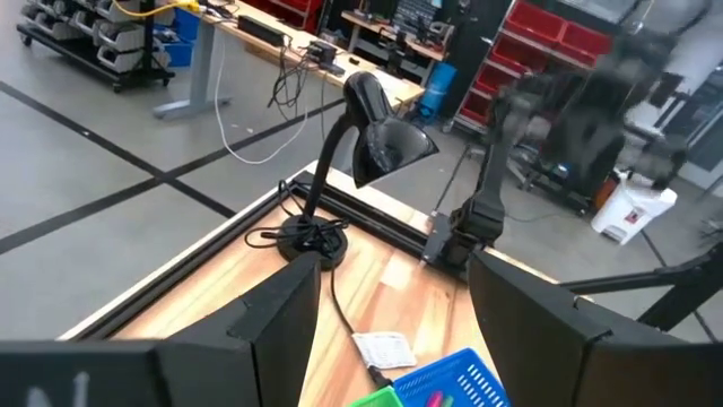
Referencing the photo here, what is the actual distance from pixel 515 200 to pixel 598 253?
86.0 centimetres

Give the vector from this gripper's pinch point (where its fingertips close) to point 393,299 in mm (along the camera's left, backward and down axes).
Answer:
(-41, -533, 142)

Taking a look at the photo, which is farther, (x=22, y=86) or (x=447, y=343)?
(x=22, y=86)

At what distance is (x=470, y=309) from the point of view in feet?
2.268

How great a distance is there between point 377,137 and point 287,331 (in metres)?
0.446

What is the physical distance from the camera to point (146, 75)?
2.806 m

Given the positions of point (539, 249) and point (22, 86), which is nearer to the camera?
point (22, 86)

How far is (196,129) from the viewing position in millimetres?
2620

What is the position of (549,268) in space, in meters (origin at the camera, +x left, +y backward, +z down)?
(-1.405, -2.763, 0.467)

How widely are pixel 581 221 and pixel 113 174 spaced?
13.486 ft

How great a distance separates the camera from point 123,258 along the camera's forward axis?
1.543 meters

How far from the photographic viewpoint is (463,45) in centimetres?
436.2

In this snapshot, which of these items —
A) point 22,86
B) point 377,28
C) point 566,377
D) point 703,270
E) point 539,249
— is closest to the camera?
point 566,377

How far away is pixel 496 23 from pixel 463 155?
156.3 cm

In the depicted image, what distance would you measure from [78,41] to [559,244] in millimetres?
4164

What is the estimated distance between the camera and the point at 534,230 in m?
3.248

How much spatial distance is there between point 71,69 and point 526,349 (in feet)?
11.612

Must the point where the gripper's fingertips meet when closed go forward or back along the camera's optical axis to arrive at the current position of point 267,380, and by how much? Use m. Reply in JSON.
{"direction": "back", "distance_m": 0.046}

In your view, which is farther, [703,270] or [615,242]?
[615,242]

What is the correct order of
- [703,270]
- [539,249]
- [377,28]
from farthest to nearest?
[377,28], [539,249], [703,270]

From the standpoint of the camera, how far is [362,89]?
509 mm

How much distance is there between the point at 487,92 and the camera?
4.477 m

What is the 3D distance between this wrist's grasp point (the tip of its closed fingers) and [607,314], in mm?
55

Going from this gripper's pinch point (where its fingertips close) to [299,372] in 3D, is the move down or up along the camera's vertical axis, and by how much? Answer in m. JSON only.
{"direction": "down", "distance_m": 0.019}

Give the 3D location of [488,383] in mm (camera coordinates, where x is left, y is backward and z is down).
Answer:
(-171, -501, 244)

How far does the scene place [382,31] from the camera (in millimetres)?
4354

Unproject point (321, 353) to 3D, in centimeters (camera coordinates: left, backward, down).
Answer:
(6.0, -50.7, 20.3)
